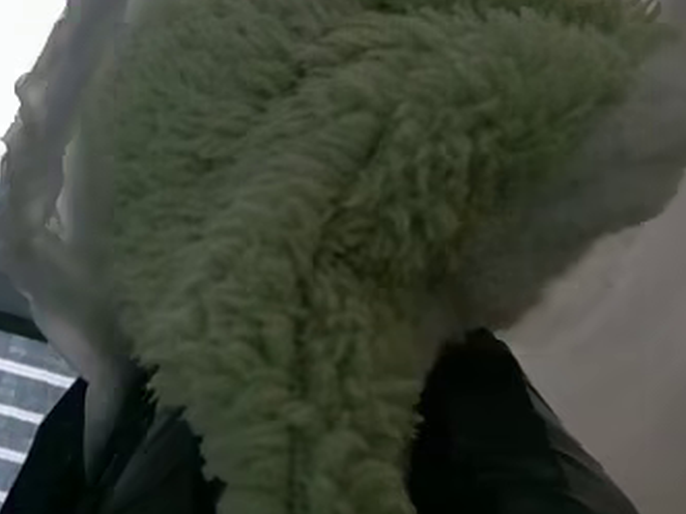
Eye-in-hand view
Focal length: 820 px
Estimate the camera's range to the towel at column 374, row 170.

65 millimetres

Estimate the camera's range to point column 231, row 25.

80 millimetres

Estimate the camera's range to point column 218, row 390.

59 millimetres

